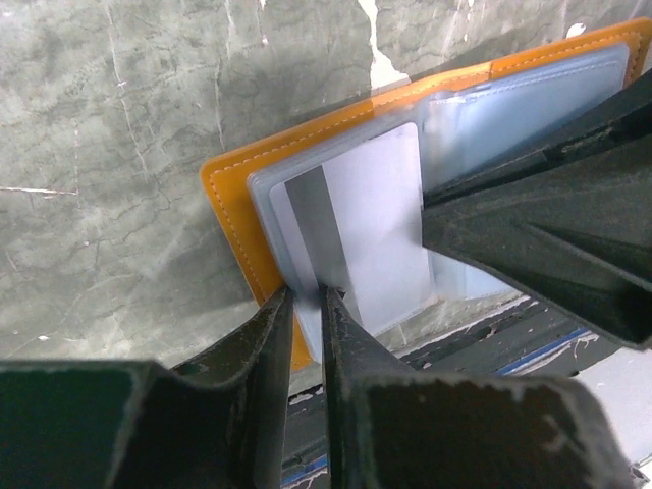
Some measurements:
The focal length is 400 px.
Operator: I want to know how far the grey-silver credit card at pixel (372, 225) is from the camera.
1: 142mm 2: 76mm
Robot: 1: 142mm
Operator: Estimate the camera's range to pixel (397, 69).
1: 127mm 2: 276mm
Robot: 1: 127mm
Operator: What distance is pixel (185, 24) from the camera at?
1: 99mm 2: 226mm 3: 150mm 4: 340mm
Robot: 1: 99mm
Operator: distance camera pixel (221, 265)
1: 302mm 2: 444mm 3: 205mm 4: 139mm
Robot: 4: 139mm
Operator: How much is the distance from the grey-silver credit card at pixel (372, 225) to pixel (469, 53)?
1: 96mm 2: 140mm 3: 67mm 4: 46mm
Robot: 3: 67mm
Operator: Say the depth of pixel (469, 53).
1: 240mm 2: 432mm 3: 134mm
Robot: 3: 134mm
Operator: distance from camera to pixel (574, 266)?
1: 241mm 2: 467mm 3: 125mm
Robot: 3: 125mm
